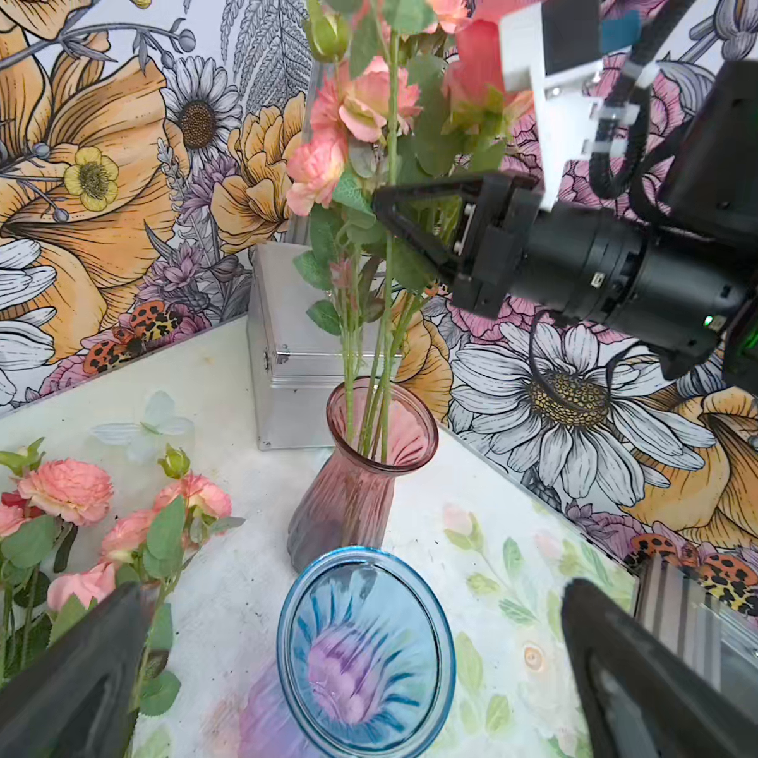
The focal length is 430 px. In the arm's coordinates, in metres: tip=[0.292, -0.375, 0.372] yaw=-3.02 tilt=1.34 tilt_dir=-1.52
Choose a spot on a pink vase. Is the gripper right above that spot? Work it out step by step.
Pink vase: pixel (340, 517)
Going straight down, the gripper lands: below the picture
Gap right in the picture ≈ 0.051 m
Gap up in the picture ≈ 0.186 m
Picture right, in the arm's axes = (cos(yaw), sin(yaw)) = (cos(-3.02), sin(-3.02)) = (-0.993, -0.121)
Picture up, in the arm's axes = (-sin(yaw), cos(yaw)) = (0.121, -0.993)
Move = gap right × picture right + gap up × picture up = 0.051 × (-0.993, -0.121) + 0.186 × (0.121, -0.993) = (-0.028, -0.191) m
Goal = tip + move = (0.292, -0.375) + (-0.028, -0.191) = (0.264, -0.566) m
Distance to move = √((-0.028)² + (-0.191)²) = 0.193 m
Lined up (within 0.02 m)? 0.193 ≥ 0.02, so no
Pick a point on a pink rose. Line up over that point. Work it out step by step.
Pink rose: pixel (66, 487)
Going straight down, the gripper lands: below the picture
Gap right in the picture ≈ -0.202 m
Gap up in the picture ≈ 0.193 m
Picture right, in the arm's axes = (cos(yaw), sin(yaw)) = (cos(-3.02), sin(-3.02)) = (-0.993, -0.121)
Picture up, in the arm's axes = (-sin(yaw), cos(yaw)) = (0.121, -0.993)
Move = gap right × picture right + gap up × picture up = -0.202 × (-0.993, -0.121) + 0.193 × (0.121, -0.993) = (0.224, -0.167) m
Goal = tip + move = (0.292, -0.375) + (0.224, -0.167) = (0.516, -0.542) m
Distance to move = √(0.224² + (-0.167)²) = 0.279 m
Lined up already (within 0.02 m)? 0.279 ≥ 0.02, so no
